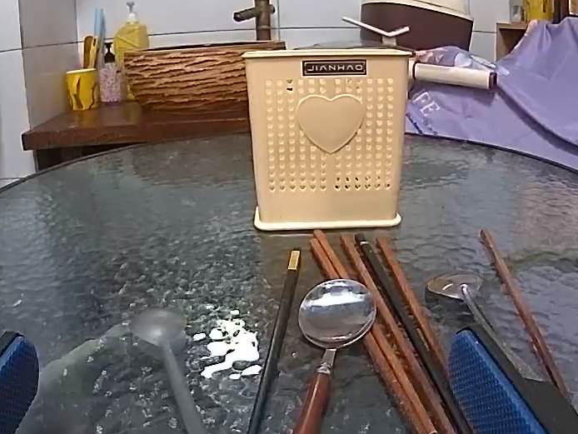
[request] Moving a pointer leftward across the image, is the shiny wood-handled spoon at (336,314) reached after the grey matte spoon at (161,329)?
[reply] no
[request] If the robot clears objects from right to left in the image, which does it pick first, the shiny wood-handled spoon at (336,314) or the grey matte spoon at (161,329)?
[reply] the shiny wood-handled spoon
